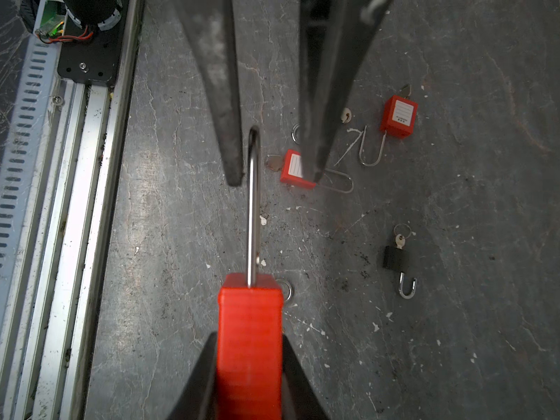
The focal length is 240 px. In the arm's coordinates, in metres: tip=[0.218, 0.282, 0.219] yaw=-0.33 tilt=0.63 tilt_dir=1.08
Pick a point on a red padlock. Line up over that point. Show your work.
Red padlock: pixel (249, 319)
Where the gripper would land: (245, 345)
Error right in the picture ≈ -0.001 m
Error up in the picture ≈ 0.015 m
Picture right, in the arm's axes = (cos(yaw), sin(yaw)) = (cos(-0.33), sin(-0.33)) = (0.946, -0.324)
Picture up, in the arm's axes = (-sin(yaw), cos(yaw)) = (0.324, 0.946)
Move = error right · picture right + error up · picture up = -0.001 · (0.946, -0.324) + 0.015 · (0.324, 0.946) = (0.004, 0.015) m
Target = tip + move = (0.218, 0.282) + (0.004, 0.015) = (0.222, 0.297) m
Distance to move = √(0.004² + 0.015²) = 0.016 m
Lined up already (within 0.02 m)? 0.016 < 0.02, so yes
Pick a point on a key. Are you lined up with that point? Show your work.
Key: pixel (274, 162)
Where the gripper would land: (245, 345)
Error right in the picture ≈ 0.062 m
Error up in the picture ≈ 0.143 m
Picture right, in the arm's axes = (cos(yaw), sin(yaw)) = (cos(-0.33), sin(-0.33)) = (0.946, -0.324)
Picture up, in the arm's axes = (-sin(yaw), cos(yaw)) = (0.324, 0.946)
Move = error right · picture right + error up · picture up = 0.062 · (0.946, -0.324) + 0.143 · (0.324, 0.946) = (0.105, 0.115) m
Target = tip + move = (0.218, 0.282) + (0.105, 0.115) = (0.323, 0.397) m
Distance to move = √(0.105² + 0.115²) = 0.156 m
Lined up (within 0.02 m)? 0.156 ≥ 0.02, so no
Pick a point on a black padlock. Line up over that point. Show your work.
Black padlock: pixel (396, 258)
Where the gripper would land: (245, 345)
Error right in the picture ≈ 0.227 m
Error up in the picture ≈ 0.024 m
Picture right, in the arm's axes = (cos(yaw), sin(yaw)) = (cos(-0.33), sin(-0.33)) = (0.946, -0.324)
Picture up, in the arm's axes = (-sin(yaw), cos(yaw)) = (0.324, 0.946)
Move = error right · picture right + error up · picture up = 0.227 · (0.946, -0.324) + 0.024 · (0.324, 0.946) = (0.223, -0.051) m
Target = tip + move = (0.218, 0.282) + (0.223, -0.051) = (0.441, 0.231) m
Distance to move = √(0.223² + (-0.051)²) = 0.229 m
Lined up already (within 0.02 m)? 0.229 ≥ 0.02, so no
